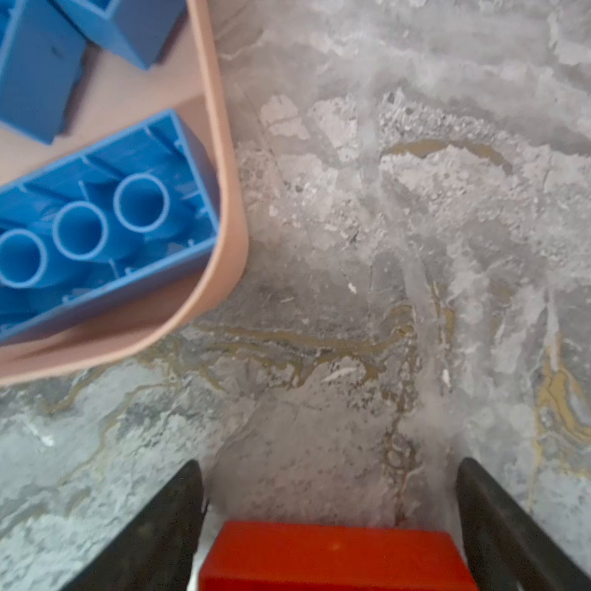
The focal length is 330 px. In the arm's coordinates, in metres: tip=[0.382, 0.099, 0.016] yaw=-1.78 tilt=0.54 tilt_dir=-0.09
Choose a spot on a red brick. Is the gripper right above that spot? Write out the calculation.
Red brick: at (339, 555)
Where the gripper would land: (324, 471)
Error right in the image: about 0.005 m
Error up in the image: about -0.013 m
Image right, in the arm's axes = (cos(yaw), sin(yaw)) = (cos(-1.78), sin(-1.78)) = (-0.208, -0.978)
Image up, in the arm's axes = (-sin(yaw), cos(yaw)) = (0.978, -0.208)
Move = error right * image right + error up * image up = 0.005 * (-0.208, -0.978) + (-0.013) * (0.978, -0.208) = (-0.014, -0.002) m
Goal = tip + move = (0.382, 0.099) + (-0.014, -0.002) = (0.368, 0.097) m
Length of the move = sqrt((-0.014)^2 + (-0.002)^2) = 0.014 m
Lined up (within 0.02 m)? 0.014 < 0.02, so yes
